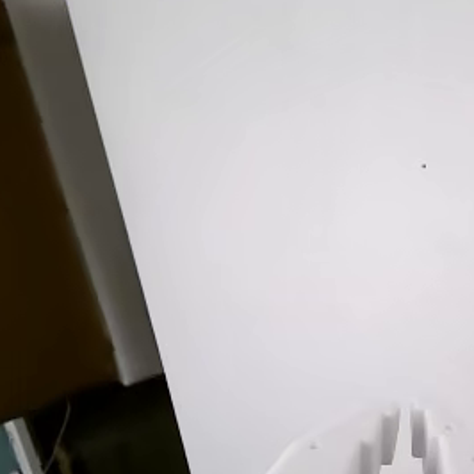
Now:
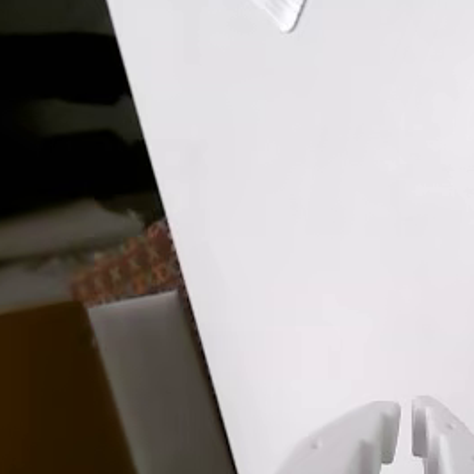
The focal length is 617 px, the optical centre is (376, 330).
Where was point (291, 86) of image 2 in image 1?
out of view
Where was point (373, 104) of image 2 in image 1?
out of view
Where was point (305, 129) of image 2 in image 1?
out of view
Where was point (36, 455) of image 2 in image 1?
out of view
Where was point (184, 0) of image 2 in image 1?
out of view
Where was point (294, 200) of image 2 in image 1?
out of view
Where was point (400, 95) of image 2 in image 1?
out of view
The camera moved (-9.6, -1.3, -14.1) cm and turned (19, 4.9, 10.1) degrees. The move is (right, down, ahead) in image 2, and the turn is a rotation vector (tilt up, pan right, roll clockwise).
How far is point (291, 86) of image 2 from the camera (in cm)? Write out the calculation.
In image 1: out of view, so can't triangulate
Depth ≈ 38.0 cm
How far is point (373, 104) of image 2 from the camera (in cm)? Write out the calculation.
In image 1: out of view, so can't triangulate
Depth ≈ 34.4 cm
